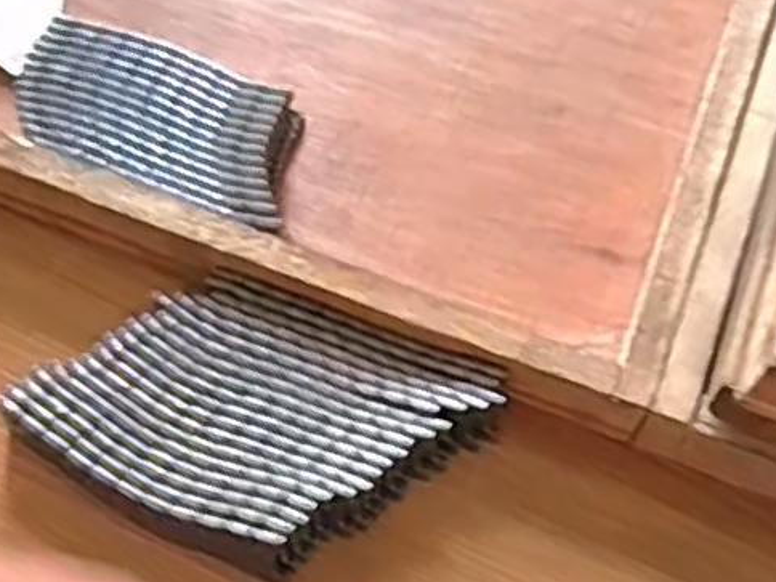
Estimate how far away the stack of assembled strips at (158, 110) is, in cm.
32.6
